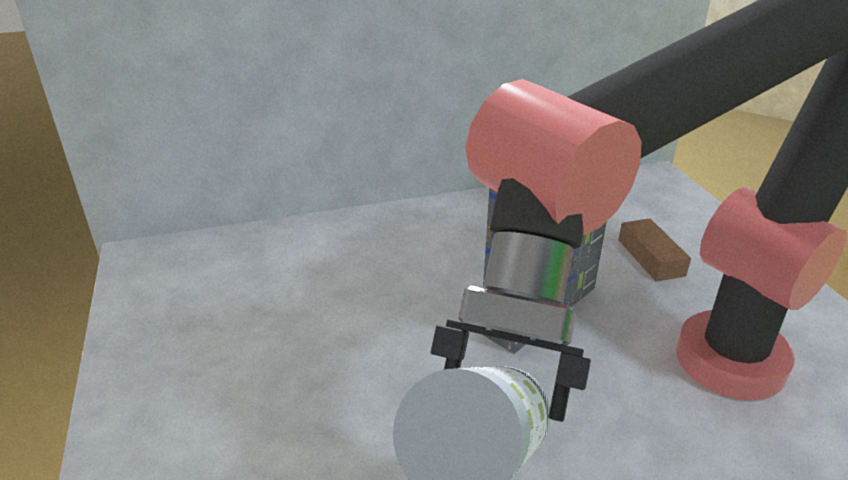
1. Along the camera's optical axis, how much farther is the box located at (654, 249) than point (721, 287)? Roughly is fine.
8 in.
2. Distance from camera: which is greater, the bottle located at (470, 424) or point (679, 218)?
Point (679, 218).
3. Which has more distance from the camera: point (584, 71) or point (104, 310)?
Point (584, 71).
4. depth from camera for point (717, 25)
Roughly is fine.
22 in.
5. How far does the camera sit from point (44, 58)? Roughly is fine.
34 in.
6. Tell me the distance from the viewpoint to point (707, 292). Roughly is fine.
37 in.
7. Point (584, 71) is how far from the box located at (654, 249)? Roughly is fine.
13 in.
